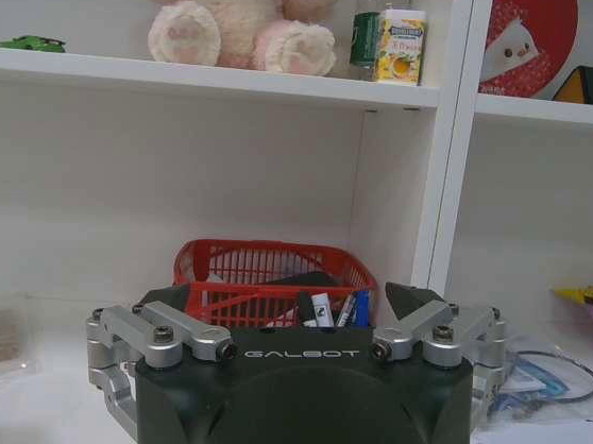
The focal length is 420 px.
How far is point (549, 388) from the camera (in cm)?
48.8
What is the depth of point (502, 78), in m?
0.56
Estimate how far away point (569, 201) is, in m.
0.69
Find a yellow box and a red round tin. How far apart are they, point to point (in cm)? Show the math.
Yellow box: at (401, 45), depth: about 43.1 cm
Red round tin: at (529, 19), depth: about 55.2 cm
Offset in the image plane: about 22.5 cm
Depth offset = 55.2 - 43.1 = 12.1 cm
Total distance = sqrt(offset in the image plane^2 + depth offset^2) = sqrt(22.5^2 + 12.1^2) = 25.5 cm
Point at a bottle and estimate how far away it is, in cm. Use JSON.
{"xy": [370, 7], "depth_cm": 47.2}
